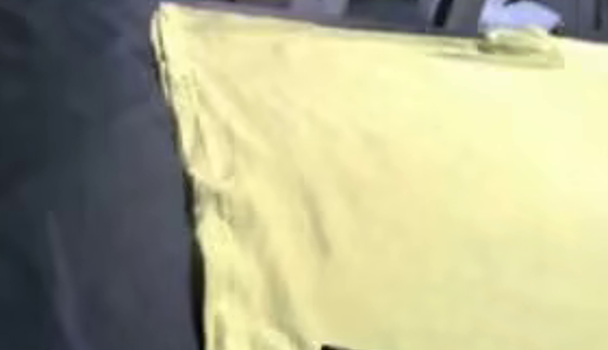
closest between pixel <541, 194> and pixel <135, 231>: Pixel <135, 231>
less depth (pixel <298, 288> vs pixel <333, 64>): Pixel <298, 288>
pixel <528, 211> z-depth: 46.9 cm
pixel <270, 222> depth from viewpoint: 39.1 cm
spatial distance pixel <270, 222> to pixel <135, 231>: 7.4 cm
